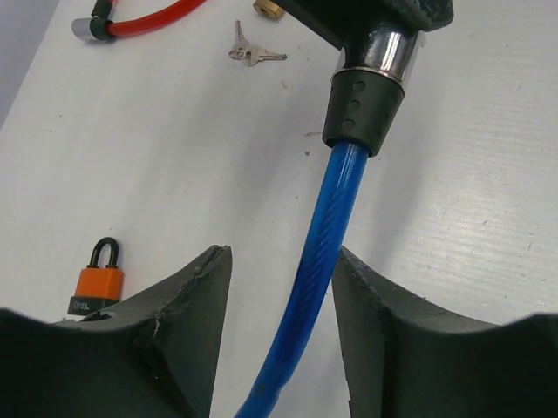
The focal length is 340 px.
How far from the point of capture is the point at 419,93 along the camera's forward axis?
24.0 cm

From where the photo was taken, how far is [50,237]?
1.218ft

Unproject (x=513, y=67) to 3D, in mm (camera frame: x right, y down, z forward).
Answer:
(151, -94, 218)

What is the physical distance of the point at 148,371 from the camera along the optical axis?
0.204ft

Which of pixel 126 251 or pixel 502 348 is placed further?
pixel 126 251

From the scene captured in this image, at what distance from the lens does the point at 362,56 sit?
106mm

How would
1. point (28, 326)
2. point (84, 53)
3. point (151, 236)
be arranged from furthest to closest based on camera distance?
point (84, 53), point (151, 236), point (28, 326)

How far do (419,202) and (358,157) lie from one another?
130 mm

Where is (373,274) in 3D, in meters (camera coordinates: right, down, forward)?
(0.030, 0.020, 0.107)

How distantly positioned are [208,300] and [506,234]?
18.0cm

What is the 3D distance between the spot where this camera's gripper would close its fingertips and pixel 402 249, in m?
0.106

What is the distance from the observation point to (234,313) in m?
0.257

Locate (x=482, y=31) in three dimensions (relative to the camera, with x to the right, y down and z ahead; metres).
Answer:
(0.140, -0.124, 0.232)

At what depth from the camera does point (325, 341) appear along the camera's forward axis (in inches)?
8.87

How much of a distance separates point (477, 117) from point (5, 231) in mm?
505

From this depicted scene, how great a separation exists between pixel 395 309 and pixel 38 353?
69 millimetres

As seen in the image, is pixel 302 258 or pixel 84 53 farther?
pixel 84 53

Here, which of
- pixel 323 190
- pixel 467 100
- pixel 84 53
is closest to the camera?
pixel 323 190

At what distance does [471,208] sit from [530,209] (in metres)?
0.030

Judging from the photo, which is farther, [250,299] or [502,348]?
[250,299]

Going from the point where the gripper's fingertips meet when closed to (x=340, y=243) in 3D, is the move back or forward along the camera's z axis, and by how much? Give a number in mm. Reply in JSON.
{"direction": "back", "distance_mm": 33}

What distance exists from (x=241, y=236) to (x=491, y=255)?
0.170 meters

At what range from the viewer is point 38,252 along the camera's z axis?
1.226 ft

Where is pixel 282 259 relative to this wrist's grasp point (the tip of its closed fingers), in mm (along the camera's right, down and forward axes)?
(2, 17, 103)

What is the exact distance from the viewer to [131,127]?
35.9 cm

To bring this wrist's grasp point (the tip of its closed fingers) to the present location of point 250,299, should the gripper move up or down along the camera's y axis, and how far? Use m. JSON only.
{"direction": "down", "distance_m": 0.047}

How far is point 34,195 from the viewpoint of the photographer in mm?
403
